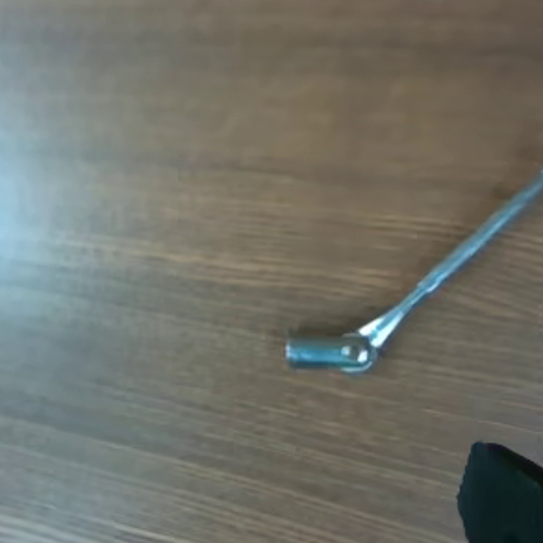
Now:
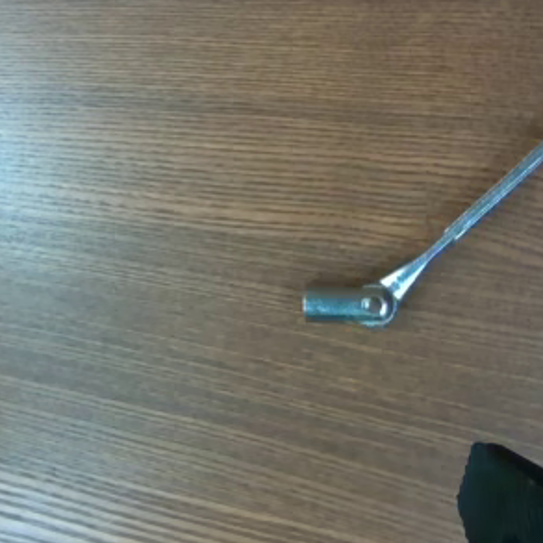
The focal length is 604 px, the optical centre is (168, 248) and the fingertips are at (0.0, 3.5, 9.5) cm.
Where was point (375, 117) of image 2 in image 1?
[354, 177]
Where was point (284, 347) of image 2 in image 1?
[269, 392]
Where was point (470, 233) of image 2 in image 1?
[443, 286]
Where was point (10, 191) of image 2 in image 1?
[9, 238]
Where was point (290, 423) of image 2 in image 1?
[275, 465]
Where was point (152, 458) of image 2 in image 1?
[143, 499]
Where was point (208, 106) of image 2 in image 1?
[199, 163]
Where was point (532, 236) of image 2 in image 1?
[499, 289]
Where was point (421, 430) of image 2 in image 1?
[399, 473]
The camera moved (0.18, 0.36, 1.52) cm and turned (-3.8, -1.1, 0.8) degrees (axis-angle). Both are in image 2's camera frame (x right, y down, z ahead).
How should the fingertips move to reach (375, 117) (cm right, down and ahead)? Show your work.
In image 1: (354, 177)
Lens distortion: small
With the camera's turn undone = (354, 177) rotated by (3.8, 1.1, -0.8) degrees = (367, 133)
Disparity in y = 133 − 117 = 16 px
Pixels from centre = 133 − 248 = -115 px
Depth = (focal length × move down − pixels from centre × move ahead) ÷ disparity = (604 × 0.36 − (-115) × 1.52) ÷ 16 = (217.44 − (-174.8)) ÷ 16 = 392.24 ÷ 16 = 24.5 cm
Right of the camera = (x − centre x) × depth ÷ focal length = (375 − 168) × 24.5 ÷ 604 = 8.4 cm
Down from the camera = (y − centre y) × depth ÷ focal length = (117 − 248) × 24.5 ÷ 604 = -5.3 cm
Offset = (right, down, depth) − fingertips = (8.4, -5.3, 24.5) − (0.0, 3.5, 9.5) = (8.4, -8.8, 15.0) cm
Between the fingers? no
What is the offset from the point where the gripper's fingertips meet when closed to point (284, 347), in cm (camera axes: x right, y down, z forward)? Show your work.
In image 1: (269, 392)
Lens distortion: small
With the camera's turn undone = (269, 392) rotated by (3.8, 1.1, -0.8) degrees = (281, 349)
Disparity in x = 281 − 284 = -3 px, too small to triangulate
Depth ≈ 25.3 cm
Right of the camera = (x − centre x) × depth ÷ focal length = (284 − 168) × 25.3 ÷ 604 = 4.9 cm
Down from the camera = (y − centre y) × depth ÷ focal length = (347 − 248) × 25.3 ÷ 604 = 4.1 cm
Offset = (right, down, depth) − fingertips = (4.9, 4.1, 25.3) − (0.0, 3.5, 9.5) = (4.9, 0.6, 15.8) cm
Between the fingers? no
